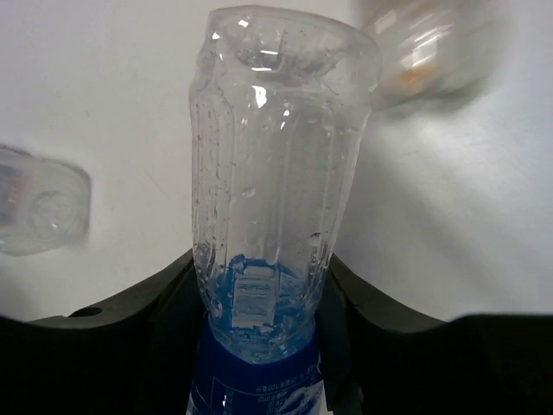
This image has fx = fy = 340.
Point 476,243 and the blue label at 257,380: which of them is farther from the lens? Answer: point 476,243
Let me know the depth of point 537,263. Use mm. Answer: Around 178 millimeters.
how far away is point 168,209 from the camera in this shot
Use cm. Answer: Depth: 25.0 centimeters.
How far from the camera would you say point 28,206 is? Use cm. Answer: I'd say 22.4 centimeters.
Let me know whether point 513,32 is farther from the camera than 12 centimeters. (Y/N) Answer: Y.
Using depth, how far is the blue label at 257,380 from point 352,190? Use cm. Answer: They're about 13.8 centimeters apart.
